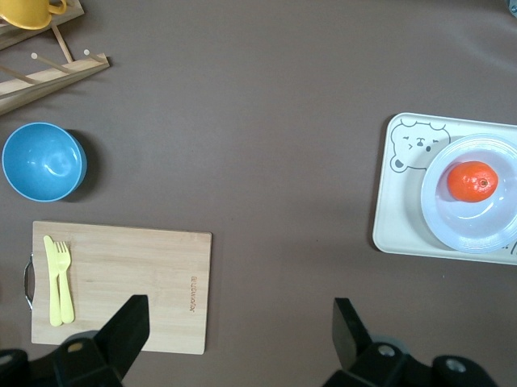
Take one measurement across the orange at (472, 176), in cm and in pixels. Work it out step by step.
Real size ≈ 7.2 cm
Edge pixels: (472, 161), (472, 201)
Size in the image = 201 - 161 = 40 px
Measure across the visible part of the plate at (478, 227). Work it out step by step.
Real size ≈ 22.3 cm
Edge pixels: (468, 135), (468, 252)
Size in the image = 252 - 135 = 117 px
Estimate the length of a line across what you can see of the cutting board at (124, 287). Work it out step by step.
Real size ≈ 32.8 cm
Edge pixels: (35, 281), (208, 293)
Size in the image = √((208 - 35)² + (293 - 281)²) = 173 px
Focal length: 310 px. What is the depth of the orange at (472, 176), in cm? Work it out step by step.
Distance = focal length × real size / size in the image = 310 × 7.2 / 40 = 55.8 cm
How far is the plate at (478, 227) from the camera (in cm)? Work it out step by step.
Distance = focal length × real size / size in the image = 310 × 22.3 / 117 = 59.1 cm
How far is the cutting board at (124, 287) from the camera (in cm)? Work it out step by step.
Distance = focal length × real size / size in the image = 310 × 32.8 / 173 = 58.8 cm
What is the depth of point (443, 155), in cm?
57.1
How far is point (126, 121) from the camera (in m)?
0.58
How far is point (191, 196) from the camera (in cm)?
59.1
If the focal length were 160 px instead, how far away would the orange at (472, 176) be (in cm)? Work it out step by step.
Distance = focal length × real size / size in the image = 160 × 7.2 / 40 = 28.8 cm
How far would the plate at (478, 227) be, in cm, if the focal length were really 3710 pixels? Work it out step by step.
Distance = focal length × real size / size in the image = 3710 × 22.3 / 117 = 707.1 cm
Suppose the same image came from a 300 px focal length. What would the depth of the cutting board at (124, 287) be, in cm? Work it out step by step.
Distance = focal length × real size / size in the image = 300 × 32.8 / 173 = 56.9 cm
